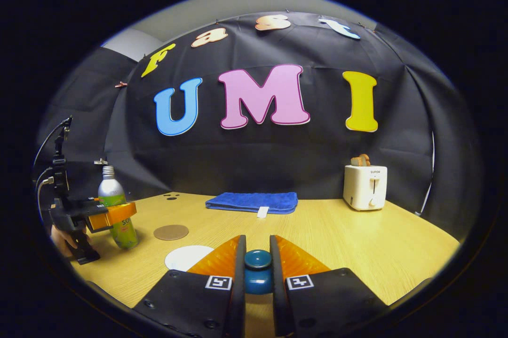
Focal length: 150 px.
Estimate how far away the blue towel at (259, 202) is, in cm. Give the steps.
Real span: about 35.8 cm
Edge pixels: (205, 203), (297, 202)
Apparent span = sqrt((297 - 205)^2 + (203 - 202)^2) = 92 px
Depth = focal length * real span / apparent span = 150 * 35.8 / 92 = 58.4 cm
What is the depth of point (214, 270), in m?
0.079
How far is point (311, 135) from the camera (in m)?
0.553
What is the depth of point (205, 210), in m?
0.538
